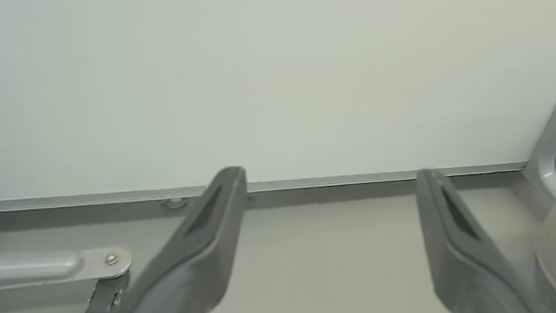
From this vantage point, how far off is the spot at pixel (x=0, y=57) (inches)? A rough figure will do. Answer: 19
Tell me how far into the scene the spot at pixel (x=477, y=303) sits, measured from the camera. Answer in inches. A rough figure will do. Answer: 3
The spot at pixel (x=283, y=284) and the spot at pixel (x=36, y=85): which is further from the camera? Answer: spot at pixel (x=283, y=284)
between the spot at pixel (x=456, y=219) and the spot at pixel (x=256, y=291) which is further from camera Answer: spot at pixel (x=256, y=291)
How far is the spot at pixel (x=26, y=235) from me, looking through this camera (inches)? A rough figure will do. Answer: 26
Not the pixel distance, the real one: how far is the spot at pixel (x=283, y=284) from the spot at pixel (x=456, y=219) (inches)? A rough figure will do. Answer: 22
